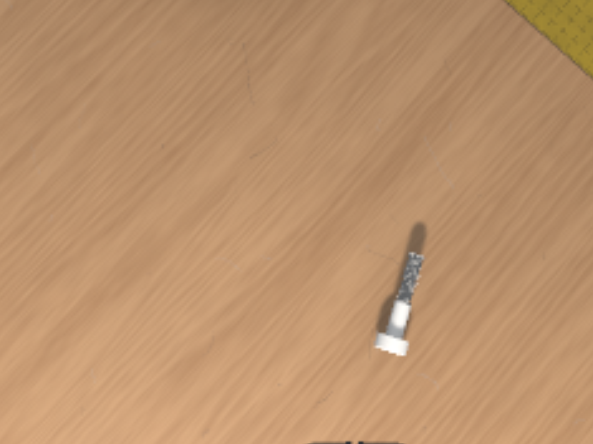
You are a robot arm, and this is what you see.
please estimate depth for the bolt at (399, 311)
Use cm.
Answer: The camera is separated from the bolt at (399, 311) by 38.8cm.
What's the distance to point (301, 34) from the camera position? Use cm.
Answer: Point (301, 34) sits 40.3cm from the camera.
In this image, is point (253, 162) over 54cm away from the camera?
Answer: no
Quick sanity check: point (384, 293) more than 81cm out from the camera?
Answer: no
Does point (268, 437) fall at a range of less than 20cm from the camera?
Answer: no
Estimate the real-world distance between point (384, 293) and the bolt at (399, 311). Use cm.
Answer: distance from point (384, 293) to the bolt at (399, 311) is roughly 1.5cm
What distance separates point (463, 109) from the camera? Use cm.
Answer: In camera coordinates, point (463, 109) has a depth of 40.8cm.
